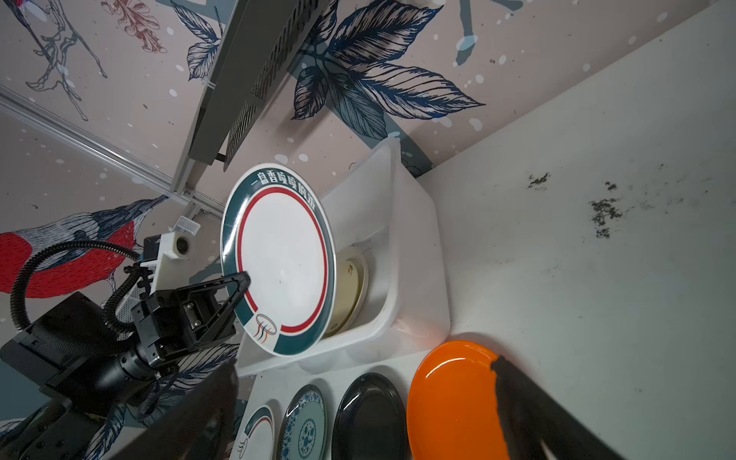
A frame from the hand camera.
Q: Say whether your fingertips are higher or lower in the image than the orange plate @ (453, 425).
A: Higher.
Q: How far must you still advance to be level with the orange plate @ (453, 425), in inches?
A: 4.2 inches.
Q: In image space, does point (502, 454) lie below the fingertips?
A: Yes.
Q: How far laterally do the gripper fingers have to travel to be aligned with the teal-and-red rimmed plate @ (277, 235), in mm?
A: Left by 91 millimeters.
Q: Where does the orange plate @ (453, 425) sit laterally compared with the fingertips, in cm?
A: Right by 10.3 centimeters.
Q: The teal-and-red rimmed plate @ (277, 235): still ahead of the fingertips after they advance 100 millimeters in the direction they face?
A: Yes.
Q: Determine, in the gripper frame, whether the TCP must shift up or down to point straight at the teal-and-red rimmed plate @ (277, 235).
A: Down.
